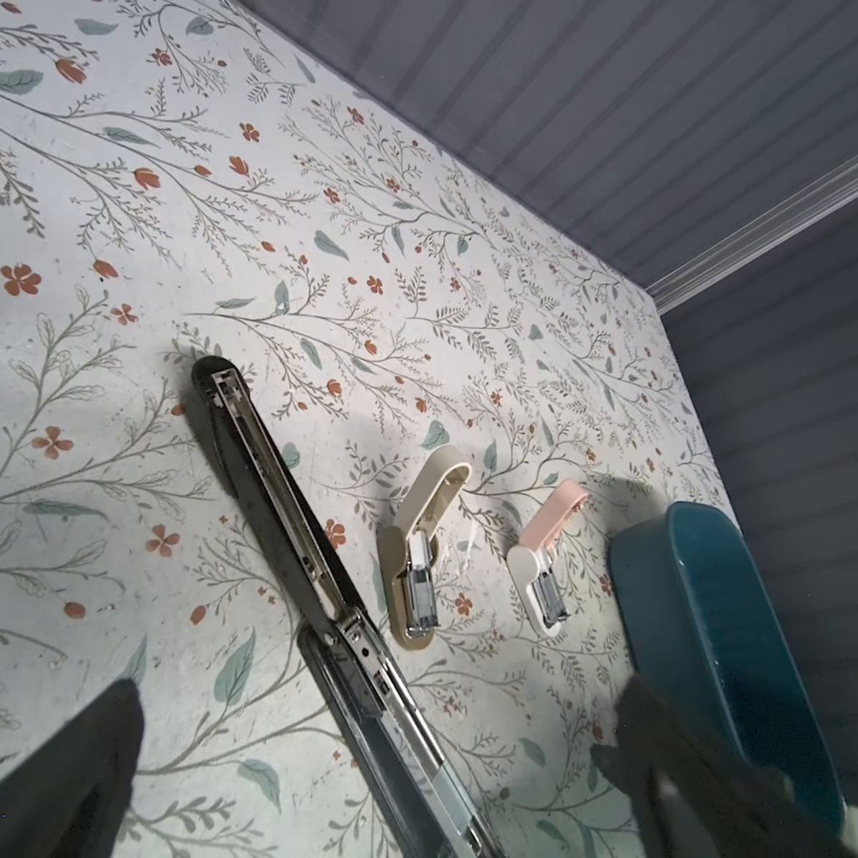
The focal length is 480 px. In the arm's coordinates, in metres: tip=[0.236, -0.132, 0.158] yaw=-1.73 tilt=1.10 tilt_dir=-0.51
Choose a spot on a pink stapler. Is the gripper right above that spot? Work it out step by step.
Pink stapler: pixel (533, 552)
Where the gripper would land: (170, 718)
Gap right in the image ≈ 0.223 m
Gap up in the image ≈ 0.096 m
Image right, in the arm's axes = (cos(yaw), sin(yaw)) = (cos(-1.73), sin(-1.73)) = (-0.159, -0.987)
Image up, in the arm's axes = (-sin(yaw), cos(yaw)) = (0.987, -0.159)
Move = gap right * image right + gap up * image up = 0.223 * (-0.159, -0.987) + 0.096 * (0.987, -0.159) = (0.059, -0.235) m
New position = tip + move = (0.236, -0.132) + (0.059, -0.235) = (0.295, -0.367) m
Length of the move = sqrt(0.059^2 + (-0.235)^2) = 0.242 m
Lined up (within 0.02 m)? 0.242 >= 0.02, so no
